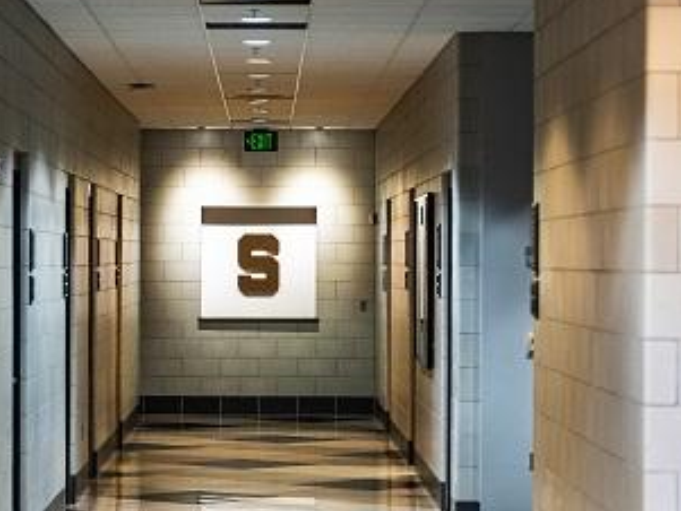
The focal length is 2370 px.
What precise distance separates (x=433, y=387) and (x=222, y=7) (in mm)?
3827

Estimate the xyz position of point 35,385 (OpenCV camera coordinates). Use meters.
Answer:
(-1.58, 0.67, 12.19)

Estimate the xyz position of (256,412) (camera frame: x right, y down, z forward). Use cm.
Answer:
(-84, 158, 2371)

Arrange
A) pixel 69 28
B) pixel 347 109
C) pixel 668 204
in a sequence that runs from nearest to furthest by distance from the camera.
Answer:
1. pixel 668 204
2. pixel 69 28
3. pixel 347 109

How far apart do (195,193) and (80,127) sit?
835cm

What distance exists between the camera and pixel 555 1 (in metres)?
8.74

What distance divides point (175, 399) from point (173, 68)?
28.0 ft

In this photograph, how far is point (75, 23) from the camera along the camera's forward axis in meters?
12.7

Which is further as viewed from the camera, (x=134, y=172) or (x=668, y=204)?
(x=134, y=172)

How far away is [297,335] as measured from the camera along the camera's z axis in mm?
23843

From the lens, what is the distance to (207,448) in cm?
1932

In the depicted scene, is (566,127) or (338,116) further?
(338,116)

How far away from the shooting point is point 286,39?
13.6 meters

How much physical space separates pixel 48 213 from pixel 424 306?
343 centimetres

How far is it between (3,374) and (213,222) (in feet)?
42.2

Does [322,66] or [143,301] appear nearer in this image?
[322,66]

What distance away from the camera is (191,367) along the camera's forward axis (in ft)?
78.0

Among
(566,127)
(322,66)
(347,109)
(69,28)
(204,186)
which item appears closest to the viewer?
(566,127)

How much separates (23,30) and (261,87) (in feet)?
19.6

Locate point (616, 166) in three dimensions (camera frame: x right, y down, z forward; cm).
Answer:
(85, -27, 734)

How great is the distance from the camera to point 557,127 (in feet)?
28.5

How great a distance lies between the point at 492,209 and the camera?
13.1 m

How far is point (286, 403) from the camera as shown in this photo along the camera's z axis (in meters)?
23.8
